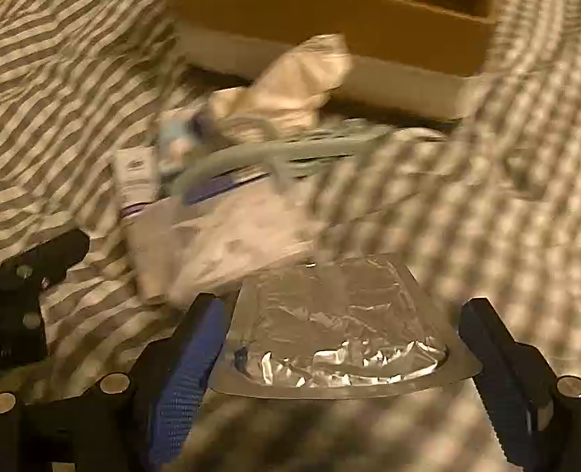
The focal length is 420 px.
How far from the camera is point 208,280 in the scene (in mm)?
216

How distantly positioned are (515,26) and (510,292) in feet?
0.909

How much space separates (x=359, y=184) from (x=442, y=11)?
112 mm

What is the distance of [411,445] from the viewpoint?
12.7 cm

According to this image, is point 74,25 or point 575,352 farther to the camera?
point 74,25

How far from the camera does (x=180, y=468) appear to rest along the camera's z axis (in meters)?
0.139

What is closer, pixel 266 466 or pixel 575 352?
pixel 266 466

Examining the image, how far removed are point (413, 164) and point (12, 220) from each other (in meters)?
0.284

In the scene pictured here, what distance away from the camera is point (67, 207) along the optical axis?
0.269 m

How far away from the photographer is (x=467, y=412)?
13.4cm

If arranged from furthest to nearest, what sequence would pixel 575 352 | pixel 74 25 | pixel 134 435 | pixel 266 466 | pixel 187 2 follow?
pixel 74 25 > pixel 187 2 > pixel 575 352 > pixel 266 466 > pixel 134 435

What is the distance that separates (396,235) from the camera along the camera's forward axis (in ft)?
0.709

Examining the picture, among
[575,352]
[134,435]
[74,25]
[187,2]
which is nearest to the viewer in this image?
[134,435]

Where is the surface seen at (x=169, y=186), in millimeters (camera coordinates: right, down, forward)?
(-80, -31, 263)

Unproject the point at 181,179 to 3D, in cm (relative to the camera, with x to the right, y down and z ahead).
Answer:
(-6.7, -3.3, 24.9)

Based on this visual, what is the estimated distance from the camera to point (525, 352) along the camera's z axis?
78mm

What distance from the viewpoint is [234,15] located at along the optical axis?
0.231m

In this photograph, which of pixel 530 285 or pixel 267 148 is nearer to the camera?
pixel 530 285

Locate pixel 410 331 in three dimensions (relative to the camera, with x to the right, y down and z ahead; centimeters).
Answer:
(3.2, 2.6, 10.8)

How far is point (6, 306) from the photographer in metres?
0.132

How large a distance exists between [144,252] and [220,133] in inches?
3.33

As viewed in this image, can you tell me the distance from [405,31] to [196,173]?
146mm
